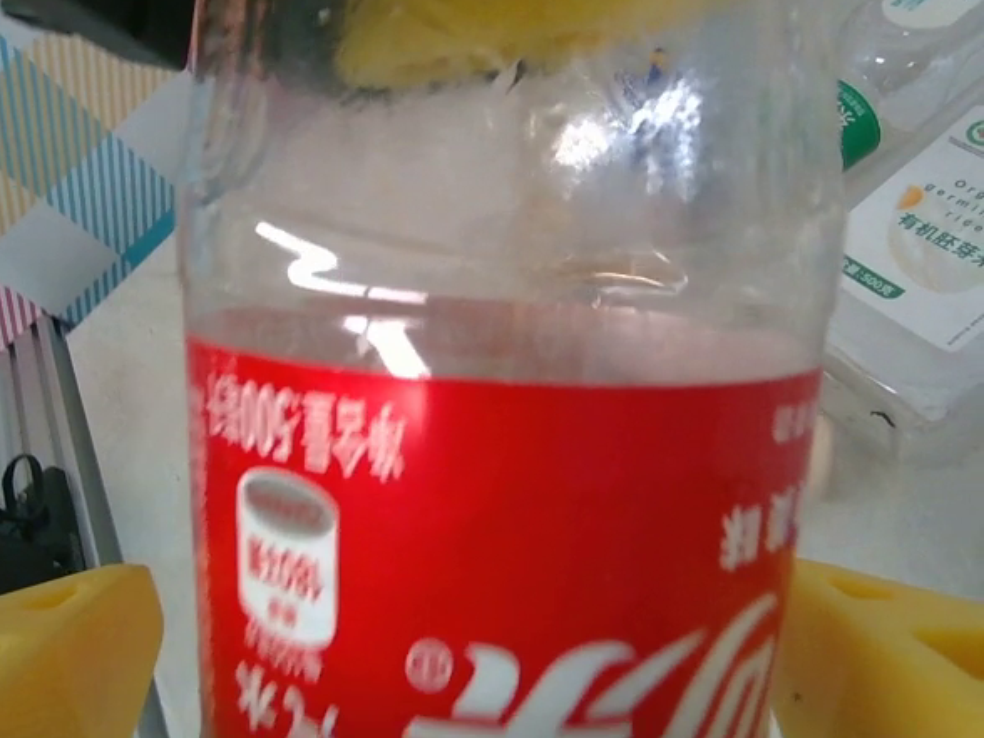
1. From the fingertips, how far forward (along the gripper axis) is the white label @ (914, 236), in centimeters?
15.3 cm
2. To center the white label @ (914, 236) on the gripper's axis, what sideways and vertical motion is required, in centimeters?
right by 16.2 cm, then up by 0.7 cm
